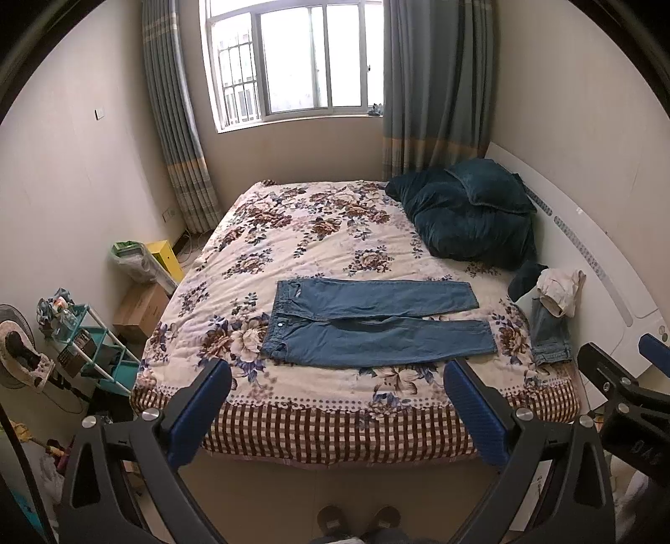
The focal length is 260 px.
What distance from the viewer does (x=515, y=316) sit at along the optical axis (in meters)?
0.920

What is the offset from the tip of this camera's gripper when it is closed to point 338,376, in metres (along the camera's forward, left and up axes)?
(0.667, -0.011, -0.267)

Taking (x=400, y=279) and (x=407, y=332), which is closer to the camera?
(x=407, y=332)

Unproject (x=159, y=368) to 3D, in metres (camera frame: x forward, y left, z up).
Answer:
(0.808, 0.702, -0.341)

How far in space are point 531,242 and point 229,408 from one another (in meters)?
1.557

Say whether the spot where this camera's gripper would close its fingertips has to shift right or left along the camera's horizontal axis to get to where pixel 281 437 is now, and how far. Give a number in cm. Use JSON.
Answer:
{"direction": "left", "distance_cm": 16.0}

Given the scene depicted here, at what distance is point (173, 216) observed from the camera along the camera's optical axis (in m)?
2.067

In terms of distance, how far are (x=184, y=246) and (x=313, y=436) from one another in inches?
89.88

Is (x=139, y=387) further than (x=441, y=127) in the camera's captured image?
No

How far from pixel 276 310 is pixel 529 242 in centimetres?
130.5

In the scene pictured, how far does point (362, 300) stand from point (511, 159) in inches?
55.87

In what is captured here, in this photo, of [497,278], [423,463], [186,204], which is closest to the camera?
[423,463]

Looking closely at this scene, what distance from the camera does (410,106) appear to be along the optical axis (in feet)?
4.863

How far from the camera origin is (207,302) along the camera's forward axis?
3.416ft

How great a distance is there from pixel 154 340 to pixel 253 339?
50.9cm

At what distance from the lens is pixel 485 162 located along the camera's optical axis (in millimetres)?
1322

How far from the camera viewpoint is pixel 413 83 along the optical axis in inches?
53.42

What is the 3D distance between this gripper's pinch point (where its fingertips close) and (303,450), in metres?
0.681

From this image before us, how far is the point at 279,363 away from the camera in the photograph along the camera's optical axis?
83.1cm

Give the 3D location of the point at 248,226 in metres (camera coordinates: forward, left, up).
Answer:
(1.461, 0.523, 0.343)

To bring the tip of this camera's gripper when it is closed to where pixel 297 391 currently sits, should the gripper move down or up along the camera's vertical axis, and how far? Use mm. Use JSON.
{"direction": "down", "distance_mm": 306}

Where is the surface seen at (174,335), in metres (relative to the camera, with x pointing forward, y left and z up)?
(0.925, 0.688, -0.221)

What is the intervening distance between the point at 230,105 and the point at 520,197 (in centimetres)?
233.4

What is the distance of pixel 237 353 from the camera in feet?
2.817

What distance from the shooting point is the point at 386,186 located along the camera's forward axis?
1671 mm

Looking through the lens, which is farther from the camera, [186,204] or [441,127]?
[186,204]

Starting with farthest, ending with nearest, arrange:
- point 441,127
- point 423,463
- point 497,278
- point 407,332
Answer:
point 441,127 → point 497,278 → point 407,332 → point 423,463
